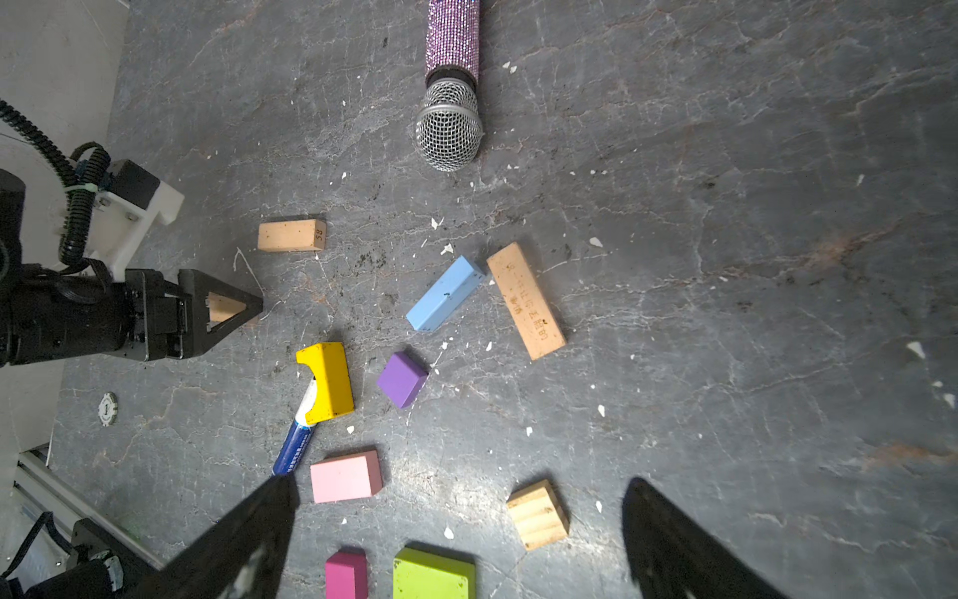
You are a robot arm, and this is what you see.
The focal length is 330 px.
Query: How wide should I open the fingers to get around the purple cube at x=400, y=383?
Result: approx. 3.2 centimeters
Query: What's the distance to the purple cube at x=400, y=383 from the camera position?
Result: approx. 25.9 centimeters
